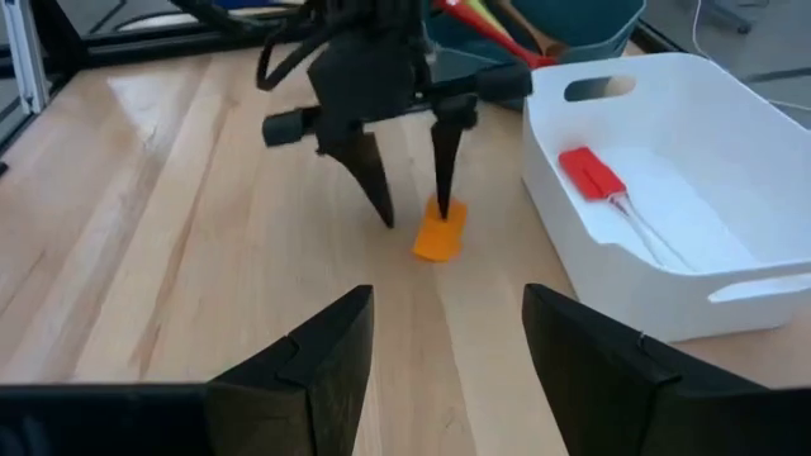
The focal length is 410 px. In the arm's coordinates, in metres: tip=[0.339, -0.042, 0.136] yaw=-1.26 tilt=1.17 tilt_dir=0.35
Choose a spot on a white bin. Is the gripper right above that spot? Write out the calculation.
White bin: at (608, 298)
Spot straight below the gripper: below the picture
Gap right in the picture ≈ 0.087 m
Gap up in the picture ≈ 0.065 m
Picture right, in the arm's axes = (cos(yaw), sin(yaw)) = (cos(-1.26), sin(-1.26)) = (0.306, -0.952)
Picture up, in the arm's axes = (-sin(yaw), cos(yaw)) = (0.952, 0.306)
Move = gap right × picture right + gap up × picture up = 0.087 × (0.306, -0.952) + 0.065 × (0.952, 0.306) = (0.089, -0.063) m
Goal = tip + move = (0.339, -0.042) + (0.089, -0.063) = (0.428, -0.105) m
Distance to move = √(0.089² + (-0.063)²) = 0.109 m
Lined up (within 0.02 m)? 0.109 ≥ 0.02, so no
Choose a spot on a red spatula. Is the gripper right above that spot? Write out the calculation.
Red spatula: at (593, 174)
Spot straight below the gripper: below the picture
Gap right in the picture ≈ 0.126 m
Gap up in the picture ≈ 0.199 m
Picture right, in the arm's axes = (cos(yaw), sin(yaw)) = (cos(-1.26), sin(-1.26)) = (0.306, -0.952)
Picture up, in the arm's axes = (-sin(yaw), cos(yaw)) = (0.952, 0.306)
Move = gap right × picture right + gap up × picture up = 0.126 × (0.306, -0.952) + 0.199 × (0.952, 0.306) = (0.228, -0.059) m
Goal = tip + move = (0.339, -0.042) + (0.228, -0.059) = (0.567, -0.101) m
Distance to move = √(0.228² + (-0.059)²) = 0.236 m
Lined up (within 0.02 m)? 0.236 ≥ 0.02, so no
